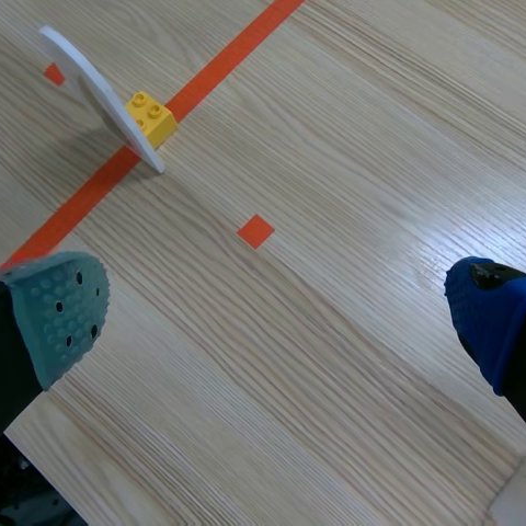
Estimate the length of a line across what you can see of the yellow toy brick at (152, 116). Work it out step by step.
Physical size ≈ 3.8 cm
Opposite edges: (136, 93), (167, 137)
Size in the image = √((167 − 136)² + (137 − 93)²) = 54 px
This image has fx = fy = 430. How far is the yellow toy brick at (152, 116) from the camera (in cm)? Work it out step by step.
Distance from the camera = focal length × physical size ÷ size in the image = 430 × 3.8 ÷ 54 = 30.3 cm
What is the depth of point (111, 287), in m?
0.301
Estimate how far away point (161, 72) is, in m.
0.342
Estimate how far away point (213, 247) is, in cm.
30.6
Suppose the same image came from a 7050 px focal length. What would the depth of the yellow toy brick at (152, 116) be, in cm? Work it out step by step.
Distance from the camera = focal length × physical size ÷ size in the image = 7050 × 3.8 ÷ 54 = 496.1 cm
